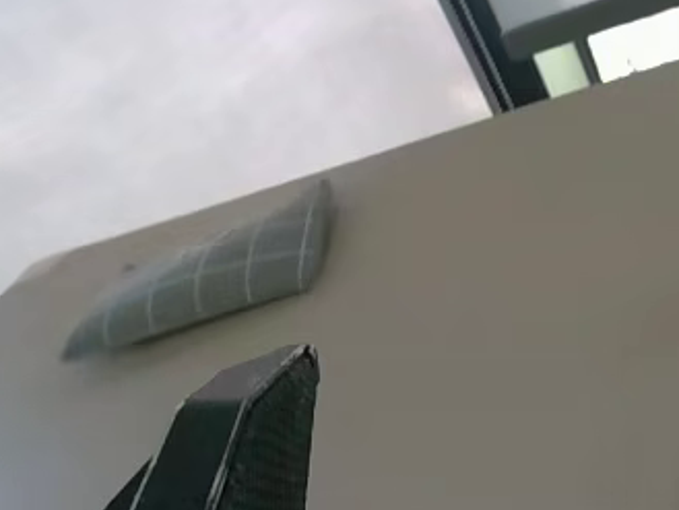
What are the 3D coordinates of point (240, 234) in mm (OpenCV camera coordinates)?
(-71, -15, 620)

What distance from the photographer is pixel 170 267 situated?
63.2 centimetres

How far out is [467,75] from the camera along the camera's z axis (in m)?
0.837

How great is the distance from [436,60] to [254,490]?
80.7 centimetres

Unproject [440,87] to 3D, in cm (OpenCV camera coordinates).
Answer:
(10.7, -17.4, 85.5)

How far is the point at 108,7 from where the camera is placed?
95.7 centimetres

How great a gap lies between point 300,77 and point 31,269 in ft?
1.207

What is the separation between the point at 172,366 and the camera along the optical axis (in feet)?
1.919

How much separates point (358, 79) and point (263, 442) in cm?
83.8

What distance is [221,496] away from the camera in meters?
0.067

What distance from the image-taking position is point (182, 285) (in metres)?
0.603

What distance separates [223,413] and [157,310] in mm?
545

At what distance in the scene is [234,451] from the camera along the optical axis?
0.071m

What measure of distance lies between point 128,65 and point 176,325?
492mm

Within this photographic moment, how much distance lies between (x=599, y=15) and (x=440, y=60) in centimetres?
17.5

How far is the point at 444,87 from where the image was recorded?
2.797ft

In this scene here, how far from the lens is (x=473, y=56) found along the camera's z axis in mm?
799

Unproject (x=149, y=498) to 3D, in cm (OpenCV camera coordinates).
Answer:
(-1.6, 2.0, 6.8)

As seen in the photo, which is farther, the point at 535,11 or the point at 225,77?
the point at 225,77
